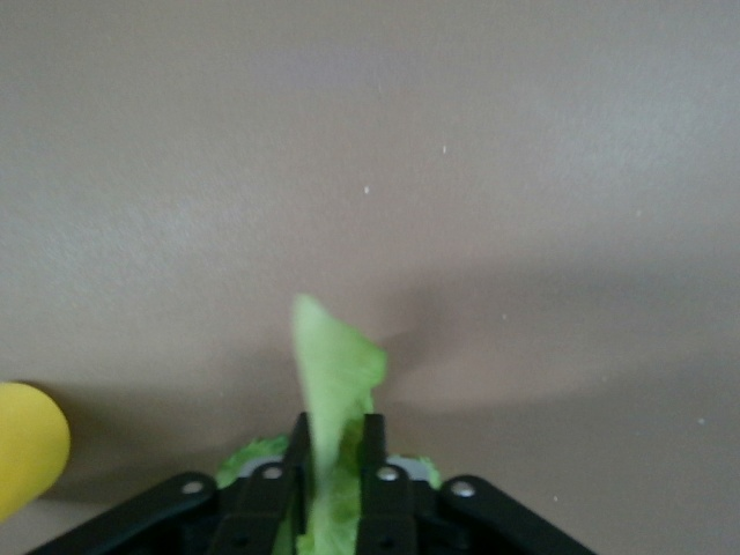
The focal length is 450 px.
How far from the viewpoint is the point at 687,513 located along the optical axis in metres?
0.18

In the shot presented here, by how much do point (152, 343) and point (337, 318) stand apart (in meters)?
0.07

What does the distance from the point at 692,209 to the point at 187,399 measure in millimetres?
213

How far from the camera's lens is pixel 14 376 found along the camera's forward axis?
177 millimetres

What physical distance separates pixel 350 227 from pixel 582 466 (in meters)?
0.13

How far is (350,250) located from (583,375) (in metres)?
0.10

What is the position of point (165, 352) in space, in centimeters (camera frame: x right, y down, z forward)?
(-8.2, 2.9, 17.7)

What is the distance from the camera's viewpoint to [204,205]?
174 millimetres

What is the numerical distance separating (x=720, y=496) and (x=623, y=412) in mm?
53

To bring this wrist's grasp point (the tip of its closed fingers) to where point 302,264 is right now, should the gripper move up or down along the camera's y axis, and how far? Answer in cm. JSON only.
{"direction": "up", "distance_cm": 6.6}

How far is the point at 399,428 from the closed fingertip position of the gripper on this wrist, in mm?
25

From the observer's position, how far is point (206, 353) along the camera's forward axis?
0.18 metres

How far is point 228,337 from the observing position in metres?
0.18

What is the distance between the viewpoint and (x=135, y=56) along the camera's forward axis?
0.17m

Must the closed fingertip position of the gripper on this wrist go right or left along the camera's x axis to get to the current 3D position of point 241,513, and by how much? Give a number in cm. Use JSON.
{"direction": "left", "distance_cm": 1.8}

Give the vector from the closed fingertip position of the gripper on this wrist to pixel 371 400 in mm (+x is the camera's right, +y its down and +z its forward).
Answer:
(10, -12, 13)

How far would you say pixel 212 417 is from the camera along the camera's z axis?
0.18 m

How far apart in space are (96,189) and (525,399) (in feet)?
0.62

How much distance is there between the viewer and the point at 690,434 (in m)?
0.18

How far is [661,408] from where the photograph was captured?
6.99 inches

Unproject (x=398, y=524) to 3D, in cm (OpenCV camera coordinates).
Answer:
(0.5, 5.1, 9.2)

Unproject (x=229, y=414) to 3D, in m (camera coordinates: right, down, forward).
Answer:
(-0.057, 0.054, 0.178)
